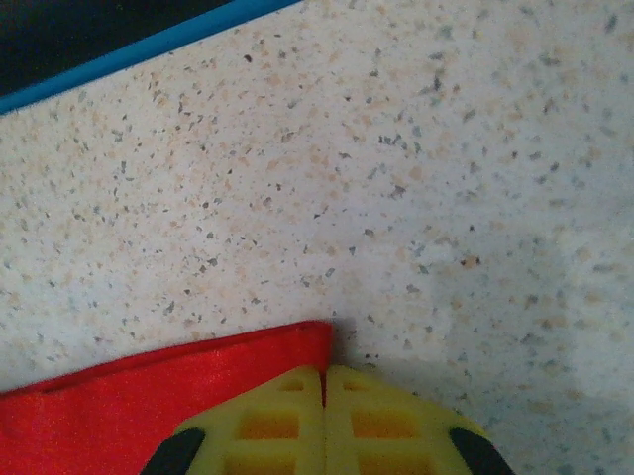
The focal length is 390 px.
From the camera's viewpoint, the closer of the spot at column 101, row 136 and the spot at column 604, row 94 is the spot at column 604, row 94.
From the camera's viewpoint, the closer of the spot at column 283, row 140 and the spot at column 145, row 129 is the spot at column 283, row 140.
